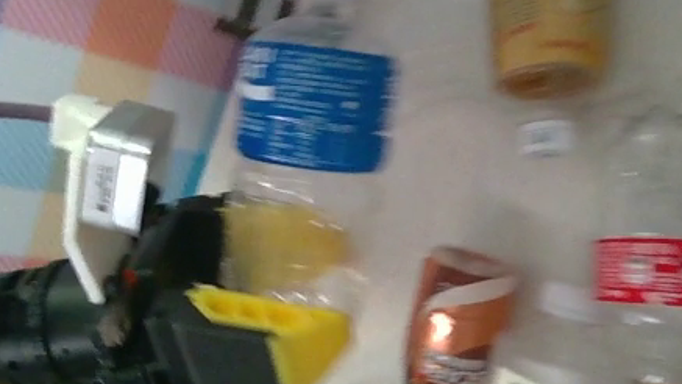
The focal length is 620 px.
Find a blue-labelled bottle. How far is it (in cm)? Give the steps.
Position in the image: (314, 106)
Endpoints: (240, 113), (386, 128)
Size in the image = √((386 − 240)² + (128 − 113)²) = 147 px
Physical size ≈ 5.6 cm
Depth = focal length × physical size / size in the image = 620 × 5.6 / 147 = 23.6 cm
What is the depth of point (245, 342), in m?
0.221
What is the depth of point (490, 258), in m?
0.422
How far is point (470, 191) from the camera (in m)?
0.443
